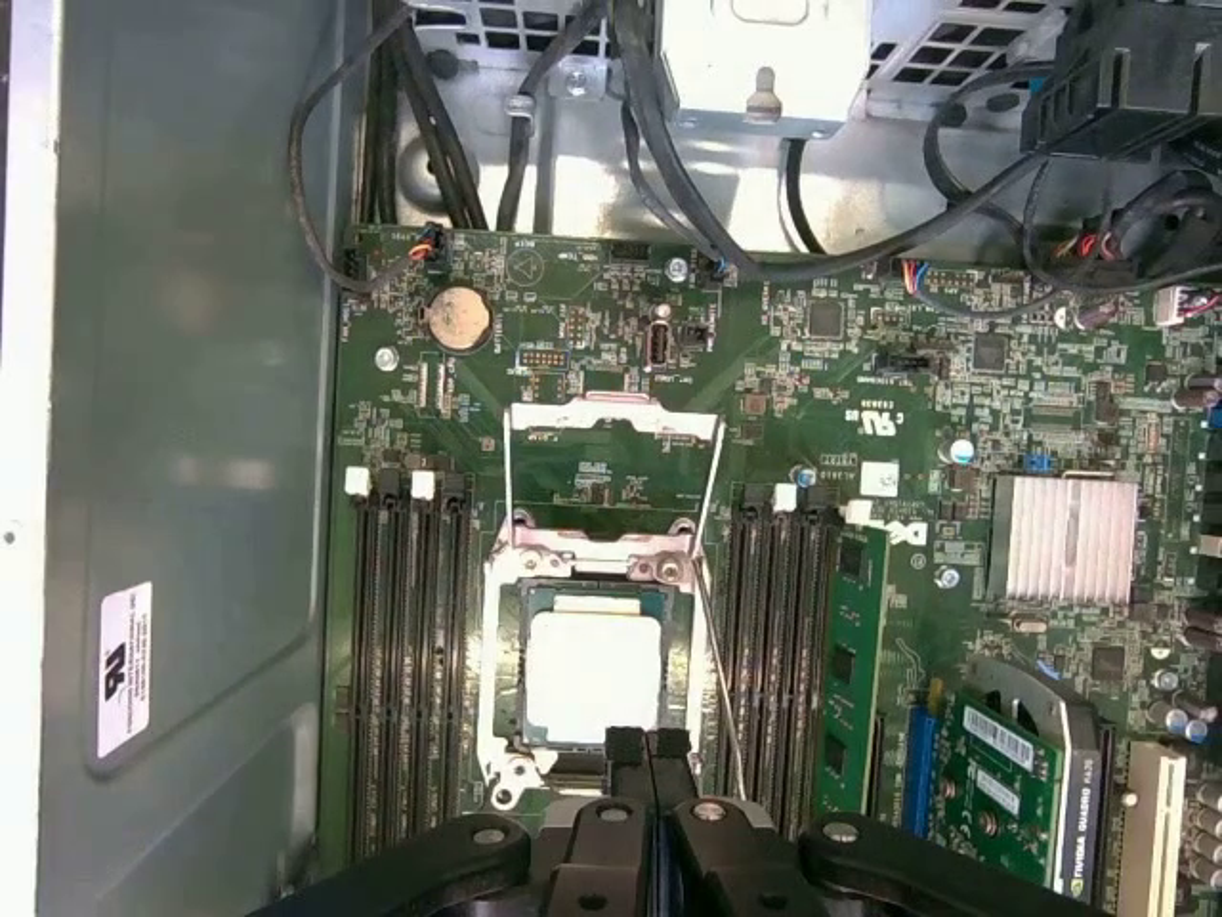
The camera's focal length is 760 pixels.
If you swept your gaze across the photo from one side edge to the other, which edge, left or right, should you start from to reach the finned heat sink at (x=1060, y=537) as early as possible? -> right
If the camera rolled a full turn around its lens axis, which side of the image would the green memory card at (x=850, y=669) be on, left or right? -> right
